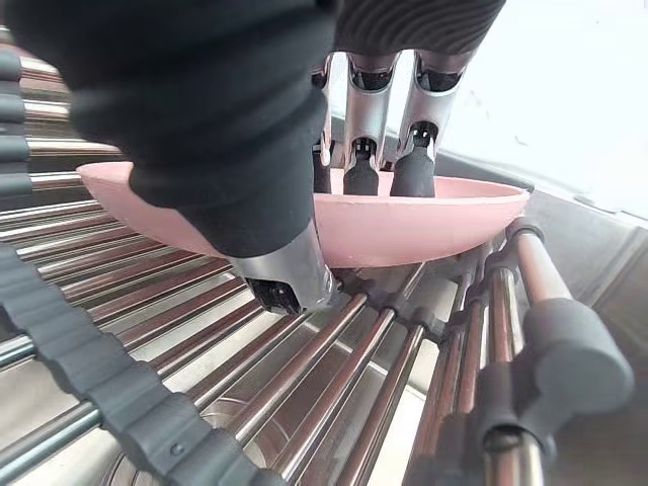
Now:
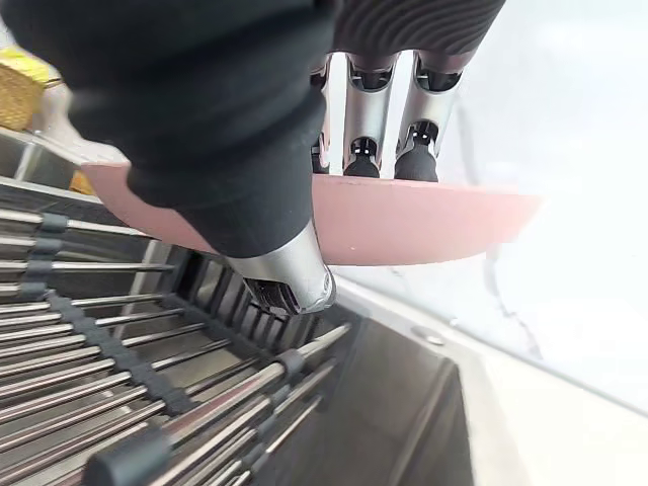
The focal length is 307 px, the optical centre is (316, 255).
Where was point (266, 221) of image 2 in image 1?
on the gripper
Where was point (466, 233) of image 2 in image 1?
moved
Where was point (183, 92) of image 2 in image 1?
on the gripper
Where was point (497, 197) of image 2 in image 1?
moved
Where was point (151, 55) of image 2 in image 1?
on the gripper
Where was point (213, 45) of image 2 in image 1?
on the gripper
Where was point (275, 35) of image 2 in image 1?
on the gripper
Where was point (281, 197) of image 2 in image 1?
on the gripper
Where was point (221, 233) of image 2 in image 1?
on the gripper
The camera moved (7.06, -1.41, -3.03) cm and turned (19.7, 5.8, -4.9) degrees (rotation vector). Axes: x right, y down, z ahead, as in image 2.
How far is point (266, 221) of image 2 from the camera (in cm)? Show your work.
Same point in image 1: it moves with the camera, so can't triangulate
Estimated depth ≈ 6.2 cm
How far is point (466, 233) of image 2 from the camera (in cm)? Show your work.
Same point in image 1: it moved, so can't triangulate
Estimated depth ≈ 9.9 cm
